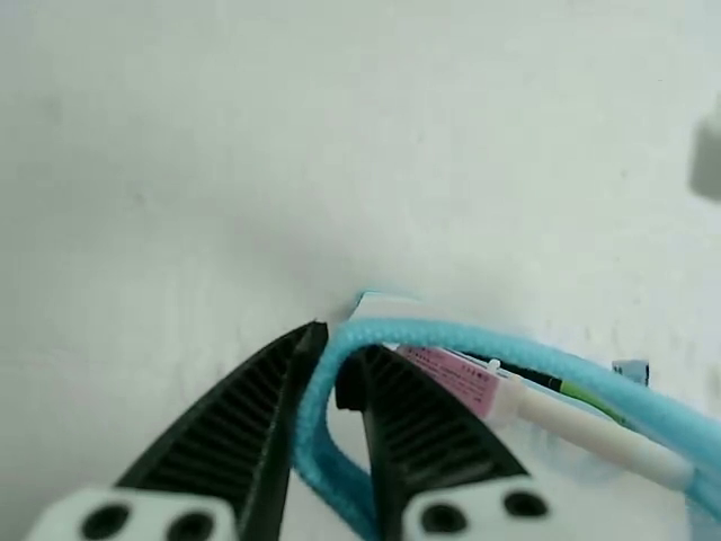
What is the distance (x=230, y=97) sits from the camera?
10.30 inches

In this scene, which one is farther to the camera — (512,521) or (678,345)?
(678,345)

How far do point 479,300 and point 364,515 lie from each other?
0.611 feet

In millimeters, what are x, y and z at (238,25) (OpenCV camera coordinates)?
(-56, -121, 260)

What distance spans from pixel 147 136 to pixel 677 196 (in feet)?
0.927

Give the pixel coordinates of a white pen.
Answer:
(586,433)

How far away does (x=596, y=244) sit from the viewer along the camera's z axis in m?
0.278

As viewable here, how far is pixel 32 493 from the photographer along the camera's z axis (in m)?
0.261

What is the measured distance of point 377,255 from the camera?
0.885 ft

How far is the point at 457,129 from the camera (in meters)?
0.270

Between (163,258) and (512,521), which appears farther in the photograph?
(163,258)

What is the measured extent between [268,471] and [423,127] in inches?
8.47

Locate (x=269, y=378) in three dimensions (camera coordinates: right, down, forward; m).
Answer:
(-0.017, 0.025, 0.112)

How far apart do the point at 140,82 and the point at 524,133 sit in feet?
0.654

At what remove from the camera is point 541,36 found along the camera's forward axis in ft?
0.890

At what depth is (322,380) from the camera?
117 mm

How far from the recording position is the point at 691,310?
0.283m
